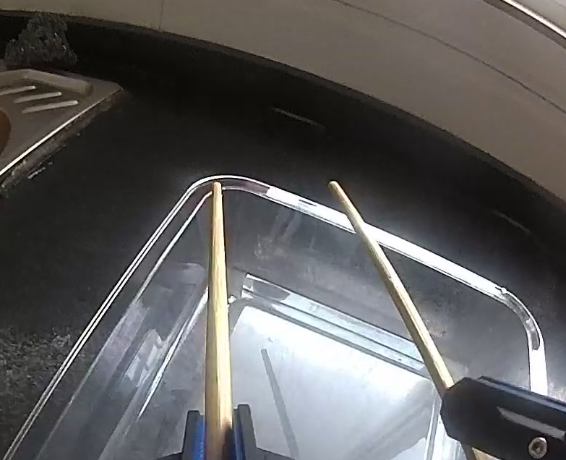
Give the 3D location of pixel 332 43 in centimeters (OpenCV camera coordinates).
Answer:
(4.7, -16.3, 36.2)

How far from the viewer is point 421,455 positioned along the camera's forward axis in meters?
0.196

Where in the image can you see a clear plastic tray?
(533, 342)

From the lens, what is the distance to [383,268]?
0.577ft

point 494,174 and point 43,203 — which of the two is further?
point 494,174

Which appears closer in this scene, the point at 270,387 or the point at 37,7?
the point at 270,387

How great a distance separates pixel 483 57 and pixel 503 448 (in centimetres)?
32.1

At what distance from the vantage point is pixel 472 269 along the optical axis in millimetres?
314

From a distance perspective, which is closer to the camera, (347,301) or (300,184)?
(347,301)

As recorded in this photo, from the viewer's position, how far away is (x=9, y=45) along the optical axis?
36.1cm

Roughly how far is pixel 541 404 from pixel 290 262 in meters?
0.166

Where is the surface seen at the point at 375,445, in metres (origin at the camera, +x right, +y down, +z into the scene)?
(0.048, 0.102, 0.194)

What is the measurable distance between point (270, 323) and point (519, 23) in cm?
30.6

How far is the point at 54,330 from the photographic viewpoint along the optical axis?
0.644 ft

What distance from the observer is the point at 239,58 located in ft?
1.261

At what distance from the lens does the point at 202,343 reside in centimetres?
20.9

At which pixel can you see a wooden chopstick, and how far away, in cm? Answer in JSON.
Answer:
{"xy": [216, 291], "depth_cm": 15.4}

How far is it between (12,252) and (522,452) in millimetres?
260

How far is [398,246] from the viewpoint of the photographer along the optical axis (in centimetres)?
23.6
